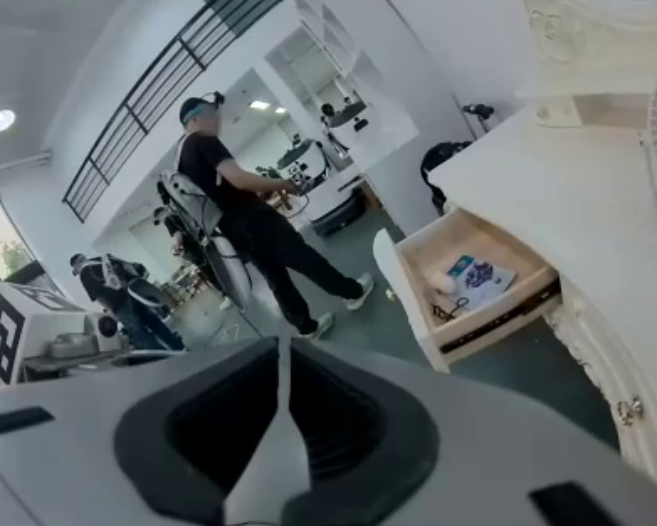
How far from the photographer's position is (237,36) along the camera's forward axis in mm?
2731

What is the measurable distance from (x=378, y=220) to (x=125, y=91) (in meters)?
4.84

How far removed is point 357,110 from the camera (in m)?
2.55

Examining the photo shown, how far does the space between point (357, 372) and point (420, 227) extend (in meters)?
1.47

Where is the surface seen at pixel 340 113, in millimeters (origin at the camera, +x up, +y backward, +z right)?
(1758, -2704, 185)

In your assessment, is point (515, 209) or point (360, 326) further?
point (360, 326)

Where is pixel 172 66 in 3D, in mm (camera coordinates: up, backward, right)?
(3265, -2953, -2560)

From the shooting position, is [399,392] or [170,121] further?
[170,121]

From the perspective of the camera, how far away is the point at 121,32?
2341 mm

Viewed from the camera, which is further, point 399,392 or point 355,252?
point 355,252

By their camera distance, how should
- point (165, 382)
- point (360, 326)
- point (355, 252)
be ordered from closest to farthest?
point (165, 382) → point (360, 326) → point (355, 252)

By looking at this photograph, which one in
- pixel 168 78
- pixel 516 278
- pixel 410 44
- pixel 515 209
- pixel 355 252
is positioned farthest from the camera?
pixel 168 78

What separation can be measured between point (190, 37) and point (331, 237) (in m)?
3.99

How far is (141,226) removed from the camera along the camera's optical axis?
15.058ft

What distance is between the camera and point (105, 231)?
447.8 cm

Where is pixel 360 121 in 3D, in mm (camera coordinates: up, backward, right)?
(1554, -2576, 398)

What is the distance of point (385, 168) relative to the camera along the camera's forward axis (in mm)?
1283

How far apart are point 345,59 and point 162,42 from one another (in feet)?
12.39

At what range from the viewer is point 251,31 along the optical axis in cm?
267.8

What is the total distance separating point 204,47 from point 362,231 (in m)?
3.84

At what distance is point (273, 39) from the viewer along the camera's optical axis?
2.75 meters

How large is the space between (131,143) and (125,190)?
1.02 meters

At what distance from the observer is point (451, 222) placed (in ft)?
2.06
